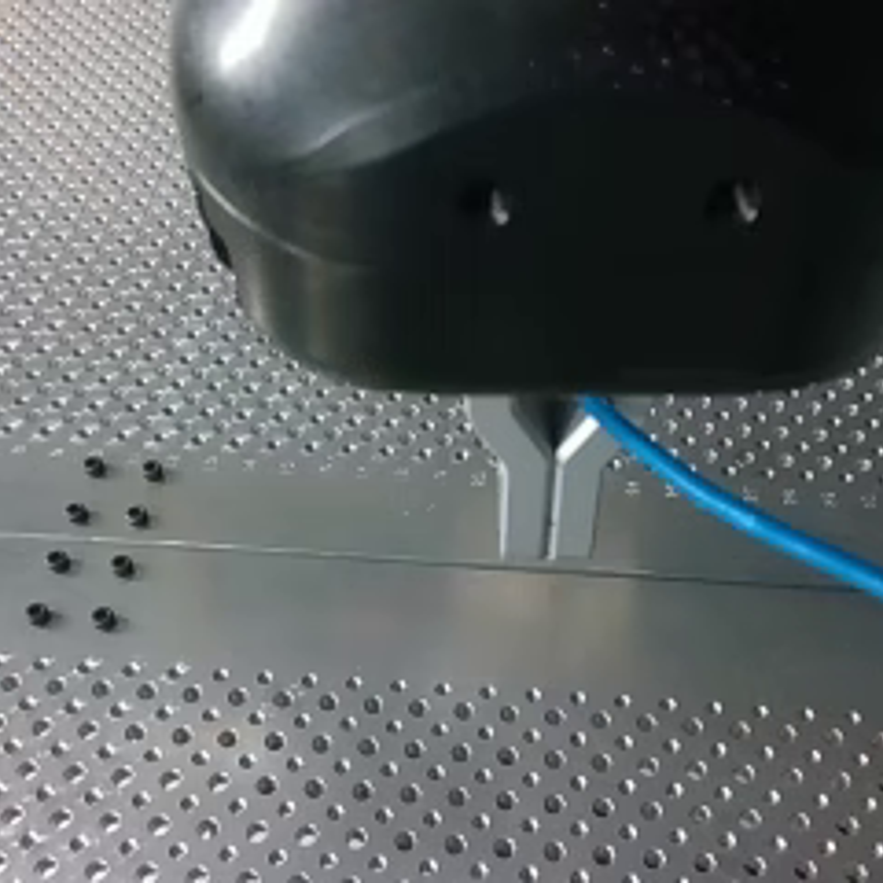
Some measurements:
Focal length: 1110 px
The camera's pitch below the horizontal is 48°.
